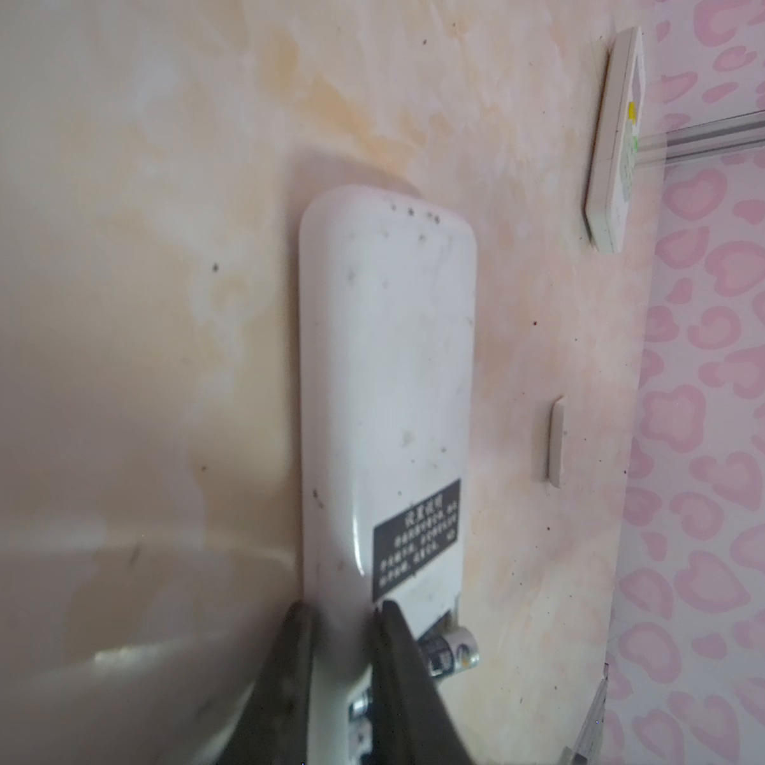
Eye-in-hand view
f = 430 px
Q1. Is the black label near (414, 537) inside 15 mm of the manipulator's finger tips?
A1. no

